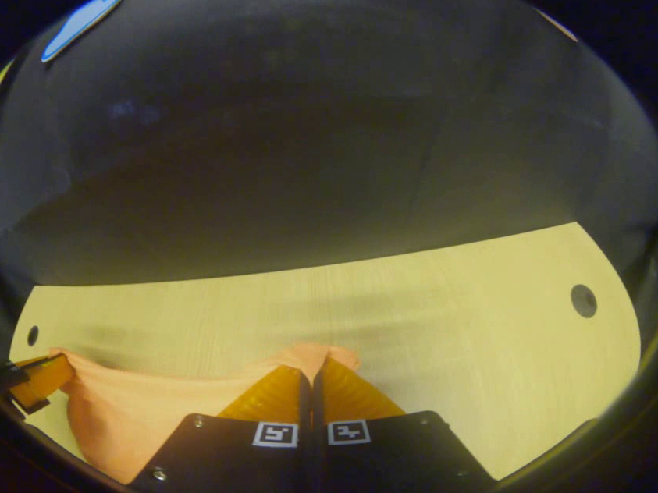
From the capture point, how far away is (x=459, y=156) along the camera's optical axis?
189mm

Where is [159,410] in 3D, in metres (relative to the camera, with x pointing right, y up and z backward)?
(-0.160, -0.184, -0.147)

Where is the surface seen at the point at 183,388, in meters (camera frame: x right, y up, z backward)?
(-0.134, -0.155, -0.169)

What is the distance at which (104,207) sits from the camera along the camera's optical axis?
181mm

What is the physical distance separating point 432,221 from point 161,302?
1.112 ft

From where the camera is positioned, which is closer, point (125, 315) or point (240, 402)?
point (240, 402)

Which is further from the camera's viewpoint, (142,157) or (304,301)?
(304,301)

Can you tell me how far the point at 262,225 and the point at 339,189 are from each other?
0.274 feet

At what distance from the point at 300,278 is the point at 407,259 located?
0.13m

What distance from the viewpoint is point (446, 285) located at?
9.71 inches

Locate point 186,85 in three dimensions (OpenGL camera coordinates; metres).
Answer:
(-0.093, 0.126, -0.114)

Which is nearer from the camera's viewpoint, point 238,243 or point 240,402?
point 240,402

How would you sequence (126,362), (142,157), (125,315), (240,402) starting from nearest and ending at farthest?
1. (240,402)
2. (142,157)
3. (126,362)
4. (125,315)

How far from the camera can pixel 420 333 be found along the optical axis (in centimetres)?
20.8

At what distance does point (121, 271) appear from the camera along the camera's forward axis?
267mm

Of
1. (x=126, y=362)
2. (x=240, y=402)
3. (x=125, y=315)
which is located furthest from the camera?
(x=125, y=315)

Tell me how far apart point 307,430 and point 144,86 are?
0.796 ft

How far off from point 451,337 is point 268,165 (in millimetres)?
234

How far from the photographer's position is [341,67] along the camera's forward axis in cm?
12.3

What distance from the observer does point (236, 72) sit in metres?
0.12

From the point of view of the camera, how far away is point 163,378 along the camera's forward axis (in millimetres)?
173

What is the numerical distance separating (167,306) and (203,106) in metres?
0.25

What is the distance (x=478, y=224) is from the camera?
26.7cm
